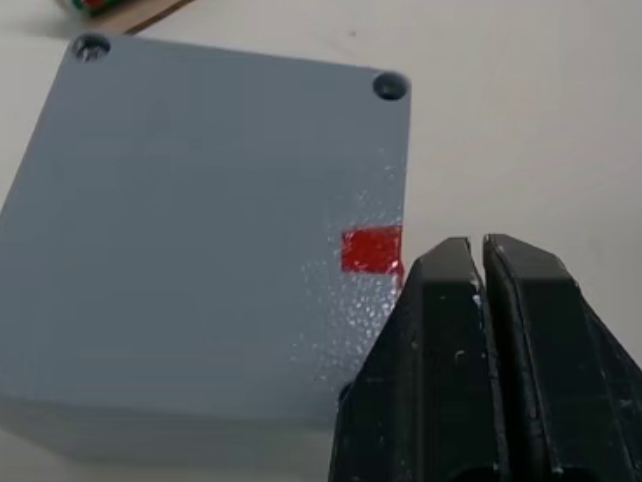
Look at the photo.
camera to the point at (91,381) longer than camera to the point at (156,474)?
No.
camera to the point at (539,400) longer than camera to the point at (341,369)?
No.
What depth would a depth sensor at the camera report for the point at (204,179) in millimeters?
127 millimetres.
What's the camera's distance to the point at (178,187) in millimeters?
126 millimetres.
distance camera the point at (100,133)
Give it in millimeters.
131 millimetres.
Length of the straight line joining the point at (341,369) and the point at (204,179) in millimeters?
42 millimetres.
